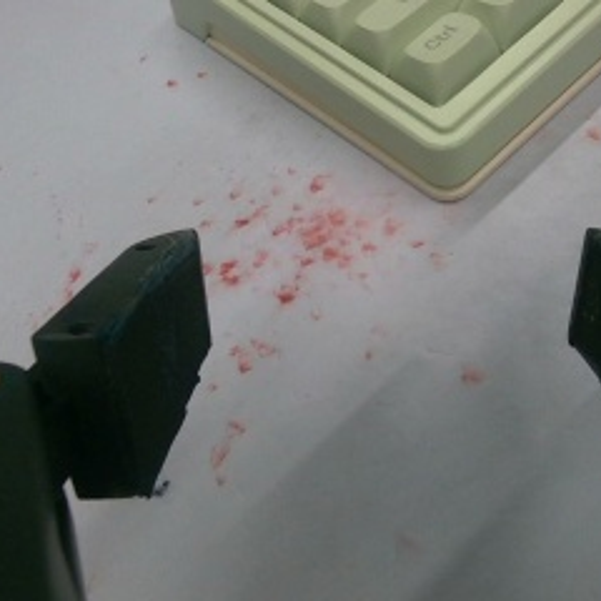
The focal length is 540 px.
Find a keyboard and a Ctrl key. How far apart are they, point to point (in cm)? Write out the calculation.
Keyboard: pixel (434, 78), depth ≈ 13.0 cm
Ctrl key: pixel (454, 51), depth ≈ 12.9 cm
Offset in the image plane ≈ 0.8 cm
Depth offset = 13.0 - 12.9 = 0.1 cm
Straight-line distance = √(offset in the image plane² + depth offset²) = √(0.8² + 0.1²) = 0.8 cm
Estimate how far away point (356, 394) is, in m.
0.13
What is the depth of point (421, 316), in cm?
13.2
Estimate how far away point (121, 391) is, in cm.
7.3
